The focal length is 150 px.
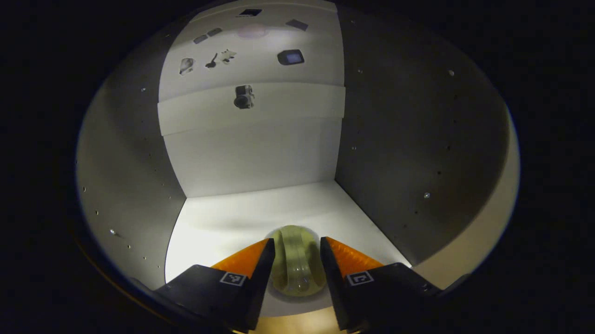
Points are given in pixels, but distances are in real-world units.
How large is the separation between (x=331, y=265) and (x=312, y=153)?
254 millimetres

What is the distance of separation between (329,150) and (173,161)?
0.339 m

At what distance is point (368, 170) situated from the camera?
22.6 centimetres

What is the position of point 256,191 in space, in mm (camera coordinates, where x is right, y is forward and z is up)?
(-88, 322, -58)

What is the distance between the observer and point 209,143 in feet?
0.785

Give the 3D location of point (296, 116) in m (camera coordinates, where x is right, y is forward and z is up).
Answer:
(0.000, 0.261, 0.110)

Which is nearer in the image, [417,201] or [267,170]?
[417,201]

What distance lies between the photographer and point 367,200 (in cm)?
23.3

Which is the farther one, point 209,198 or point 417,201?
point 209,198

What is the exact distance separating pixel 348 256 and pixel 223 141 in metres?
0.270

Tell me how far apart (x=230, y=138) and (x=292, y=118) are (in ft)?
0.394

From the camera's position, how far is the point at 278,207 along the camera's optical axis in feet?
0.899

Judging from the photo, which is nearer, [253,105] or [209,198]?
[253,105]

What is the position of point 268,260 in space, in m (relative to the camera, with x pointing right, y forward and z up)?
(-0.024, 0.104, -0.090)

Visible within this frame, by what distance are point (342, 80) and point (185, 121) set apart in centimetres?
31.8

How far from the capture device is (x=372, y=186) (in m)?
0.222

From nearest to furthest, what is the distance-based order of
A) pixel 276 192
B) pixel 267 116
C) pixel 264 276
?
pixel 264 276
pixel 267 116
pixel 276 192

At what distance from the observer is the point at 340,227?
224 mm

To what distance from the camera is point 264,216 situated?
251mm

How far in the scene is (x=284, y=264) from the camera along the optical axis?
0.415 feet

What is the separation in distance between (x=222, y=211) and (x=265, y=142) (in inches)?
6.93

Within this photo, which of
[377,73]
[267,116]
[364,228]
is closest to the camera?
[377,73]

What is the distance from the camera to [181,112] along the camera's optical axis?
19.1 centimetres
